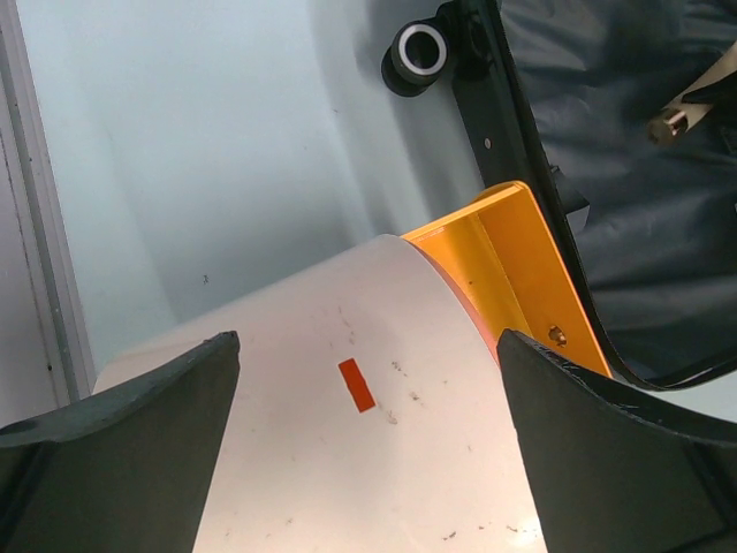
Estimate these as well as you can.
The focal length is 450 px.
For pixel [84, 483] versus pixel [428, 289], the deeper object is pixel [428, 289].
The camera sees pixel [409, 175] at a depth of 0.442 meters.
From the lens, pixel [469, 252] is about 0.344 meters away.
